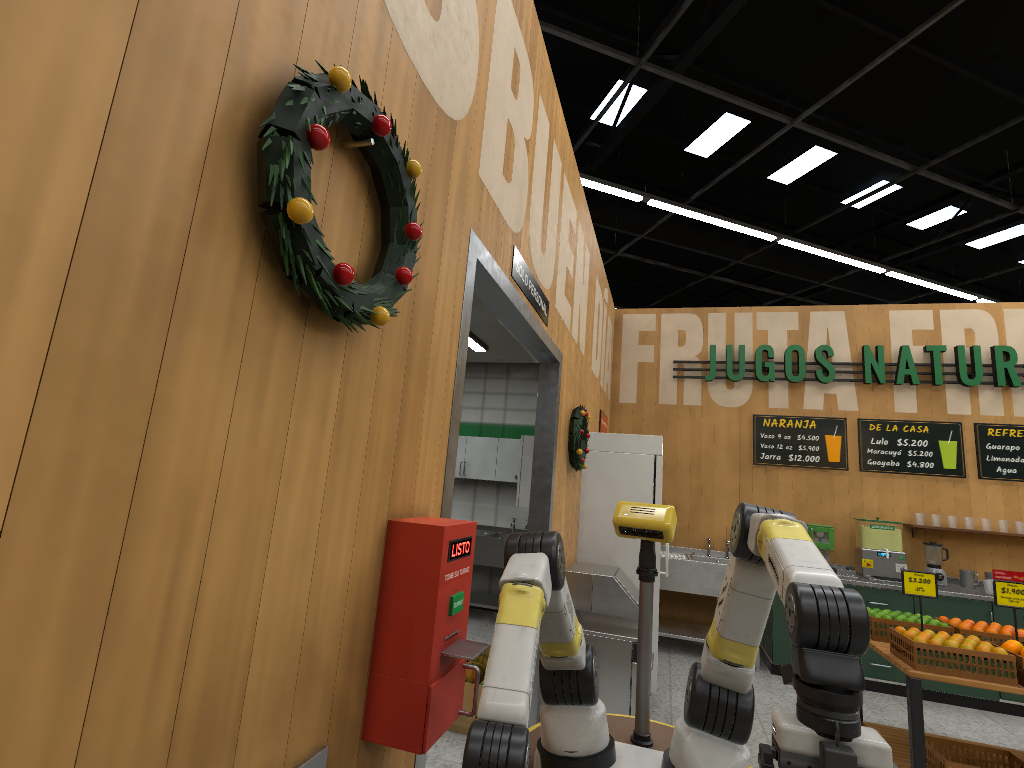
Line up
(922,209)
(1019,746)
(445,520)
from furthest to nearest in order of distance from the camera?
1. (922,209)
2. (1019,746)
3. (445,520)

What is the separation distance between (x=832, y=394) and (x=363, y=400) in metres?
5.751

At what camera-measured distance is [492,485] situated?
6.331 metres

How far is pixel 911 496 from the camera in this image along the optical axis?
16.769ft

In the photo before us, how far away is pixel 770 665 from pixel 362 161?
5.385 meters

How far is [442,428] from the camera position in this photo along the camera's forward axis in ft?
5.034

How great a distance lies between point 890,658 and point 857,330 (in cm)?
391.5

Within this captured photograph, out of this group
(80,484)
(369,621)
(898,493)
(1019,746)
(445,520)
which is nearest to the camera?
(80,484)

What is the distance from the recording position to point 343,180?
1.043 metres

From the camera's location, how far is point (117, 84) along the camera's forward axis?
2.019 ft

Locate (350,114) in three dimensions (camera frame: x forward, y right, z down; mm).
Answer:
(946, -297, -496)

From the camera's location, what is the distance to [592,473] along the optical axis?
4.078m

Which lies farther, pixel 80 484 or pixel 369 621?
pixel 369 621

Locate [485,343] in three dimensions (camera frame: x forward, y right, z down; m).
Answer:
(5.758, -0.297, -0.454)

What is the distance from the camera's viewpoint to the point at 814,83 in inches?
336.43

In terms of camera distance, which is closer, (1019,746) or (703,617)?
(1019,746)

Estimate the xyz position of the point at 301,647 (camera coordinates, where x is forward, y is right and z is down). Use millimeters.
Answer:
(957, -392, 490)

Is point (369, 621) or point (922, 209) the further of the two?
point (922, 209)

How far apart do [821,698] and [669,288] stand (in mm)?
17864

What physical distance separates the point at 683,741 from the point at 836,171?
12.725 meters

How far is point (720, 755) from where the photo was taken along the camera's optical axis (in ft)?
3.290

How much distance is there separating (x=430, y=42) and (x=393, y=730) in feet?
5.618

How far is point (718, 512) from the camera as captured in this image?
5.567m
